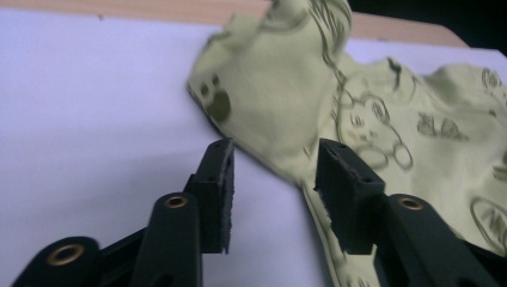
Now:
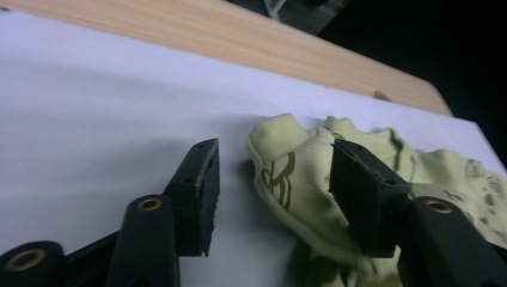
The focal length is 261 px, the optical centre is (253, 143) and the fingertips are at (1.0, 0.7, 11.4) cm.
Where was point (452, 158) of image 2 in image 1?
[458, 71]
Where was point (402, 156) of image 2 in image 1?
[401, 77]
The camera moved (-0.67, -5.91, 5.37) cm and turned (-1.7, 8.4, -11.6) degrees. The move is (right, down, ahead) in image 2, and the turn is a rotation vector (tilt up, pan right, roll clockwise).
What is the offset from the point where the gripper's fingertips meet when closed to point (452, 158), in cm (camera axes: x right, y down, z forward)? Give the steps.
Same point in image 1: (458, 71)
Lens distortion: small
Corrected for the turn = (458, 71) rotated by (1.7, -8.4, 11.6) degrees = (413, 105)
Shift in y = 105 − 158 = -53 px
Pixels from centre = 105 − 143 = -38 px
Depth = (focal length × move down − pixels from centre × move ahead) ÷ shift = (261 × (-5.91) − (-38) × 5.37) ÷ (-53) = (-1542.51 − (-204.06)) ÷ (-53) = -1338.45 ÷ (-53) = 25.3 cm
Right of the camera ≈ 19.6 cm
Down from the camera ≈ 1.4 cm
From the fingertips = (right, down, depth) − fingertips = (19.6, 1.4, 25.3) − (1.0, 0.7, 11.4) = (18.6, 0.7, 13.9) cm
Between the fingers? no
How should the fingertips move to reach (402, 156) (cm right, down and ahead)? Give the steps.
Same point in image 1: (401, 77)
Lens distortion: small
Corrected for the turn = (401, 77) rotated by (1.7, -8.4, 11.6) degrees = (365, 99)
Shift in y = 99 − 156 = -57 px
Pixels from centre = 99 − 143 = -44 px
Depth = (focal length × move down − pixels from centre × move ahead) ÷ shift = (261 × (-5.91) − (-44) × 5.37) ÷ (-57) = (-1542.51 − (-236.28)) ÷ (-57) = -1306.23 ÷ (-57) = 22.9 cm
Right of the camera = (x − centre x) × depth ÷ focal length = (402 − 253) × 22.9 ÷ 261 = 13.1 cm
Down from the camera = (y − centre y) × depth ÷ focal length = (156 − 143) × 22.9 ÷ 261 = 1.1 cm
From the fingertips = (right, down, depth) − fingertips = (13.1, 1.1, 22.9) − (1.0, 0.7, 11.4) = (12.1, 0.4, 11.5) cm
Between the fingers? no
